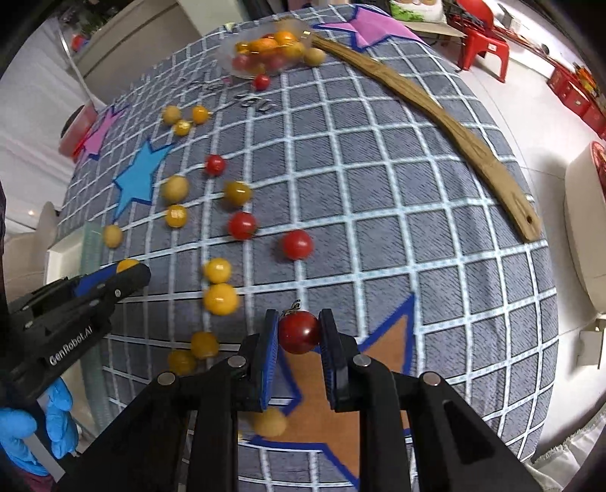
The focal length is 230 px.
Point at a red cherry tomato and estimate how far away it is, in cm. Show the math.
Location: (298, 332)
Opposite edges: (281, 346), (314, 315)
Span in the image = √((314 − 281)² + (346 − 315)²) = 45 px
Real span ≈ 2.2 cm
Distance from the camera = focal length × real span ÷ span in the image = 230 × 2.2 ÷ 45 = 11.2 cm
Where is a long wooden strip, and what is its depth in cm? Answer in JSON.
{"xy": [454, 133], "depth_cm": 14.9}
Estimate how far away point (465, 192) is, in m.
0.143
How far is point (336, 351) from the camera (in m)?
0.079
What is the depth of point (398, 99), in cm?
17.7
